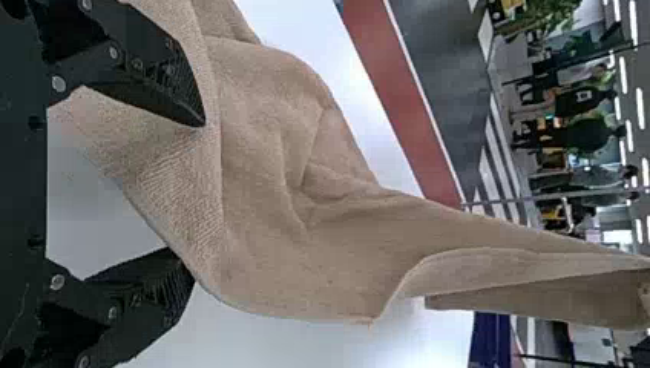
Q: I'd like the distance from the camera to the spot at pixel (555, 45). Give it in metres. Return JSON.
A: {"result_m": 7.022}
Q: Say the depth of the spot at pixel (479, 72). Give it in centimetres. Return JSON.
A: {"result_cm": 521.3}
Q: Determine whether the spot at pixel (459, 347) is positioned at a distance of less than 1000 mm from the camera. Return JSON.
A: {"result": true}
